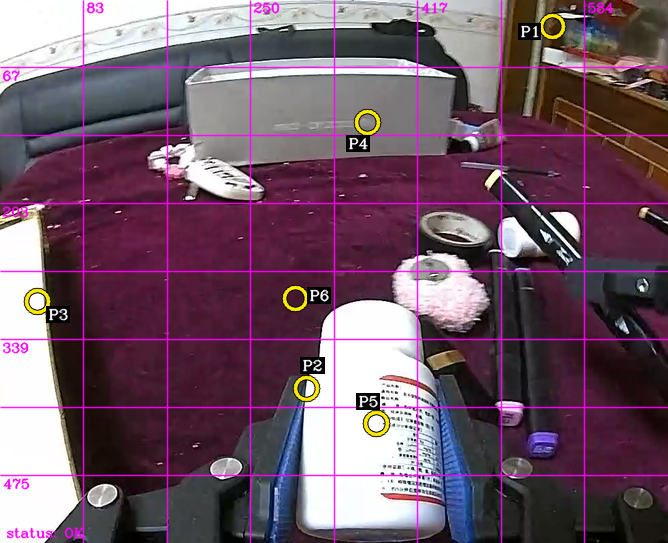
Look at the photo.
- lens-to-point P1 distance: 112 cm.
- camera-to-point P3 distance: 19 cm.
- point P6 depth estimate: 26 cm.
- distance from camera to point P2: 10 cm.
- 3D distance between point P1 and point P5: 154 cm.
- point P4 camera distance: 43 cm.
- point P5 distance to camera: 9 cm.
